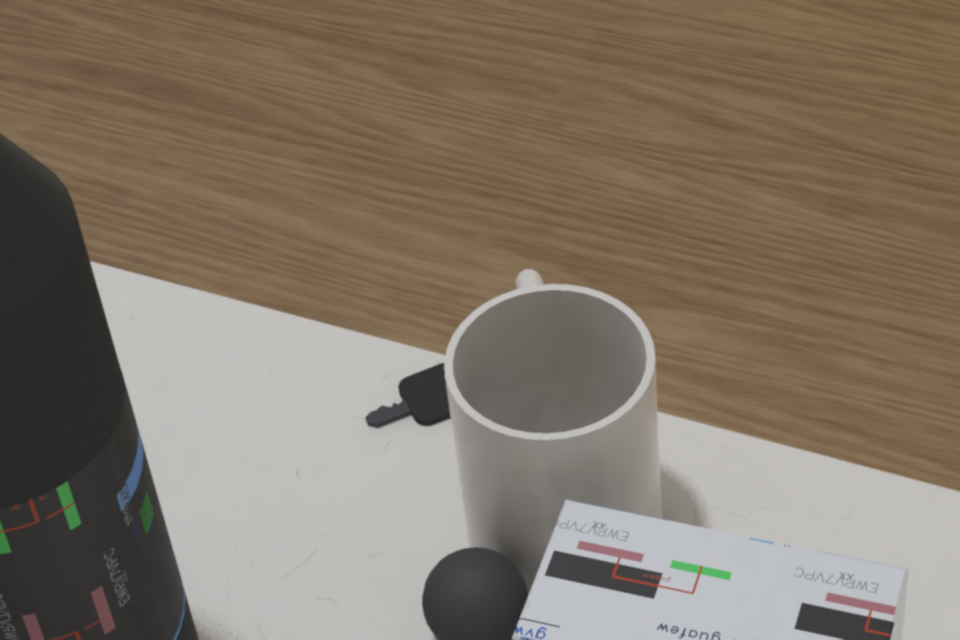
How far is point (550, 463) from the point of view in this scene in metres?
0.826

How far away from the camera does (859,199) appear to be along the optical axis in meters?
2.255

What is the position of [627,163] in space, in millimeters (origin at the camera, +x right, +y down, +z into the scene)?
(147, -156, 2318)

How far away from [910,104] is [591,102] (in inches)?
12.68

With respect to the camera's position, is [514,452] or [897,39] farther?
[897,39]

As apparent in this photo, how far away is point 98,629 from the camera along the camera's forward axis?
79.6 cm

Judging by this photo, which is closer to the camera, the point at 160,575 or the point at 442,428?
the point at 160,575

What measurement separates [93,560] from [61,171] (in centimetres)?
164.9

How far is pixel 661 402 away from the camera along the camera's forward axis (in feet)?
6.878

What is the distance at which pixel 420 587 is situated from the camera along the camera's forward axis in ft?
2.944

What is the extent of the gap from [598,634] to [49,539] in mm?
184

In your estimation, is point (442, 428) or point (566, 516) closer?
point (566, 516)

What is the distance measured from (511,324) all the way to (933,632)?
0.637ft

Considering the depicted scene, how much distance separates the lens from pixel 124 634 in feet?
2.648

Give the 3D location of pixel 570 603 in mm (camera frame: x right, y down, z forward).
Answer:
(31, 96, 788)

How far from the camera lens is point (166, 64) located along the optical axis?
248.4 cm

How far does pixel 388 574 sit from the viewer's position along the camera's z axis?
903mm
